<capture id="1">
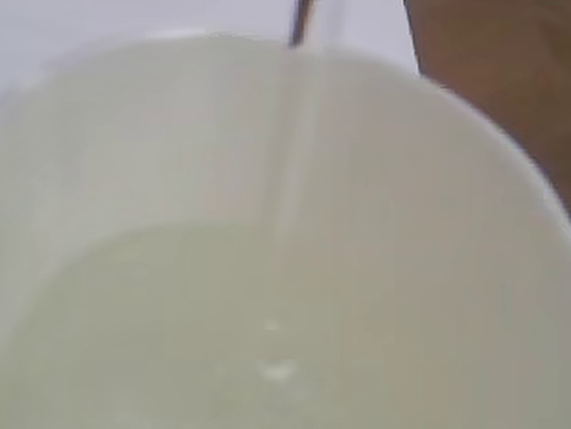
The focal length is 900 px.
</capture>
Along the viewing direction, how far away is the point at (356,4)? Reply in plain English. I'd say 18.1 inches.
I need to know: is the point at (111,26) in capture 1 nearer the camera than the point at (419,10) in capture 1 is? yes
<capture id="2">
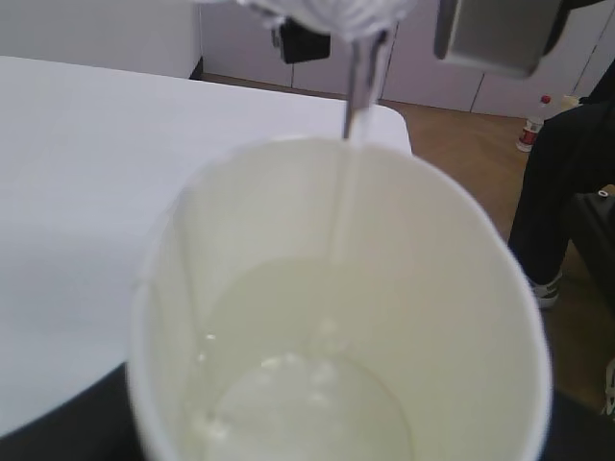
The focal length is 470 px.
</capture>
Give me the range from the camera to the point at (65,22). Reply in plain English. The camera is 36.5 inches from the point at (65,22).
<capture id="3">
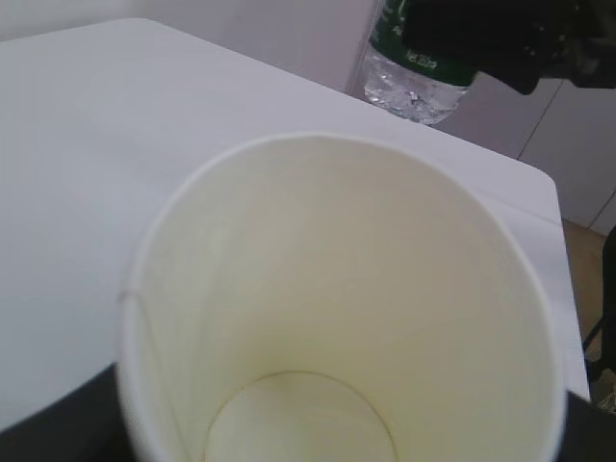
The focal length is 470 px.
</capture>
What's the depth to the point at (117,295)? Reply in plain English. 10.2 inches from the camera.
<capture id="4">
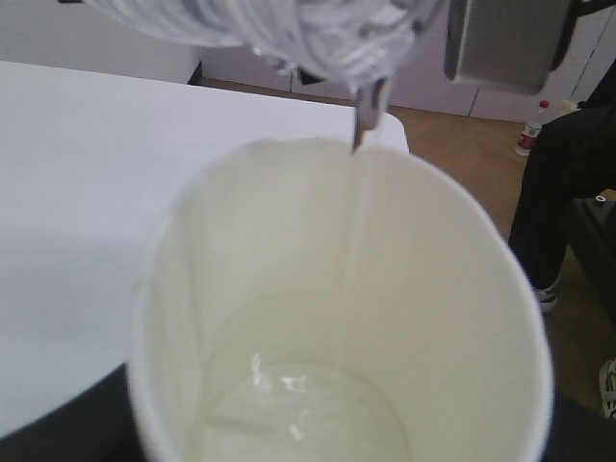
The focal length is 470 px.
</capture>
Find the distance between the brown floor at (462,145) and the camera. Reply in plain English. 78.6 inches from the camera.
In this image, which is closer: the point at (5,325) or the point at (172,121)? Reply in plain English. Looks like the point at (5,325).
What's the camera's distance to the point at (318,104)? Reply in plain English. Around 19.5 inches.
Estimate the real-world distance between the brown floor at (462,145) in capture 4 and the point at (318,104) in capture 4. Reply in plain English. It comes to 64.6 inches.
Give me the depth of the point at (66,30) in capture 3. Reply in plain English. It's about 22.0 inches away.
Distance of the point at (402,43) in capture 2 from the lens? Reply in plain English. About 80.1 inches from the camera.
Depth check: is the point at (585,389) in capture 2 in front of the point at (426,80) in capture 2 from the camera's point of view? yes
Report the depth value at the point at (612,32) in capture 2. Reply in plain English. About 77.1 inches from the camera.
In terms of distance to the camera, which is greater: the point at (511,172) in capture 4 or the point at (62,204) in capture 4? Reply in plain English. The point at (511,172) in capture 4, it's more distant.
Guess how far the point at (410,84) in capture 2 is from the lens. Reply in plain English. Somewhere near 85.0 inches.
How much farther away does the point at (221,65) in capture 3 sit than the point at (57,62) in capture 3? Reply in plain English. 4.3 inches behind.
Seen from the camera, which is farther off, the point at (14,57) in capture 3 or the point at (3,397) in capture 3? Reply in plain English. I'd go with the point at (14,57) in capture 3.
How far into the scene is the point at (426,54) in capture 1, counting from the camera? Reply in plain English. I'd estimate 74.4 inches.
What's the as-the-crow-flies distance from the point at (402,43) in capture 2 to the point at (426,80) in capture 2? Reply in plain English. I get 8.2 inches.
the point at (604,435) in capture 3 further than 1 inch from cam yes
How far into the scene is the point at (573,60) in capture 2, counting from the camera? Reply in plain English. The camera is 80.5 inches from the point at (573,60) in capture 2.
